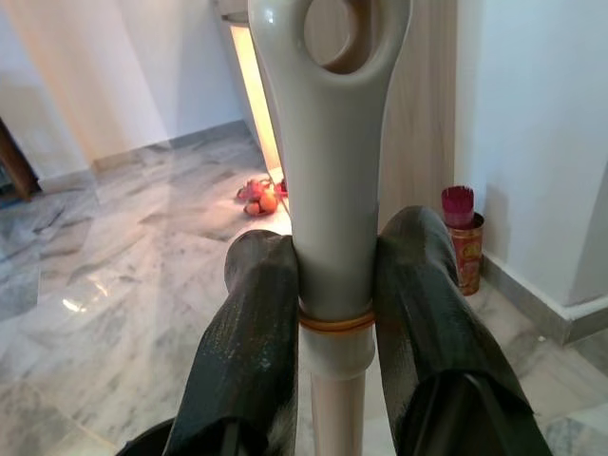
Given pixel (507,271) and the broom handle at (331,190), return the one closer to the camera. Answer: The broom handle at (331,190) is in front.
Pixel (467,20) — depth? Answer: Pixel (467,20) sits about 35.9 inches away.
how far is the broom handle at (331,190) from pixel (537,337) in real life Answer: Somewhere around 42.3 inches.
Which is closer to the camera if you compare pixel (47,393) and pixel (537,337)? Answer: It's pixel (537,337).
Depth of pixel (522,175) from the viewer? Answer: The depth is 34.8 inches.
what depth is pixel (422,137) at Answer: About 41.5 inches from the camera.
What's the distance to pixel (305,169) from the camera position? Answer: I'd say 3.1 inches.
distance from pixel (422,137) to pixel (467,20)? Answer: Around 11.4 inches.
